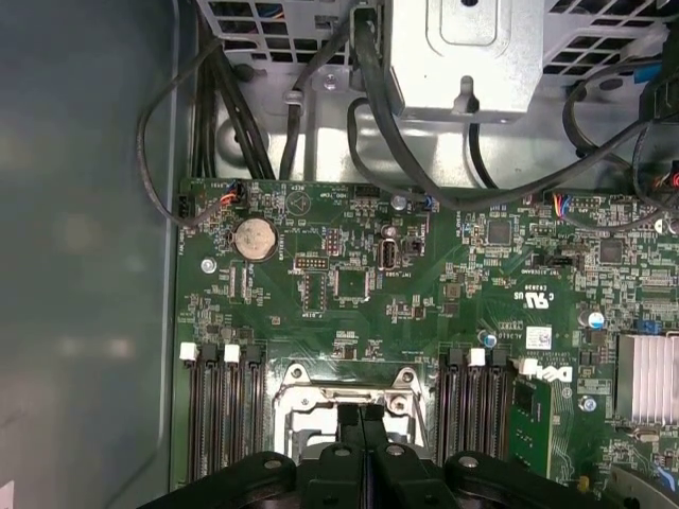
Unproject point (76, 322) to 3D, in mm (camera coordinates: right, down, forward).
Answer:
(-85, 21, 136)

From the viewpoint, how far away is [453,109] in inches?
5.29

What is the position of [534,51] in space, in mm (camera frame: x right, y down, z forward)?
(62, -65, 131)

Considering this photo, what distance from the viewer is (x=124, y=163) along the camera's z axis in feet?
0.534

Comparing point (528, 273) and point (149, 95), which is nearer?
point (149, 95)

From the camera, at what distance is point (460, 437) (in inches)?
8.24

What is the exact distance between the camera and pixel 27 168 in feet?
0.364

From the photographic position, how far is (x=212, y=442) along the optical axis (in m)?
0.209

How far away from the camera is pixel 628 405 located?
8.00 inches

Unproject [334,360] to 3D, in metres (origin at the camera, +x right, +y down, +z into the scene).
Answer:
(-0.001, 0.051, 0.212)

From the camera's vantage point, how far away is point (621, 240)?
0.699ft

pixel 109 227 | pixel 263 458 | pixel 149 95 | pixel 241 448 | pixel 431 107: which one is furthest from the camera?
pixel 241 448

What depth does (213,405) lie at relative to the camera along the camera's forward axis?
0.685ft

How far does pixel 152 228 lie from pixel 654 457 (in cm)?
27.2

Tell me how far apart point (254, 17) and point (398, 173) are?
3.93 inches

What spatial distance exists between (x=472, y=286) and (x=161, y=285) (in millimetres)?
153

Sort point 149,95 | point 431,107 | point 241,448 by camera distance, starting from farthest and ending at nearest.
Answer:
1. point 241,448
2. point 149,95
3. point 431,107

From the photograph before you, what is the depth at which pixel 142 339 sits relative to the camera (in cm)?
18.4

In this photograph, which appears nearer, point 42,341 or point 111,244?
point 42,341

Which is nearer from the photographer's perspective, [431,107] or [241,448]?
[431,107]

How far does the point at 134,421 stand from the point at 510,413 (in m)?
0.173

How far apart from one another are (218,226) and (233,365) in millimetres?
69

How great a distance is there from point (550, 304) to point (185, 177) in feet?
0.651
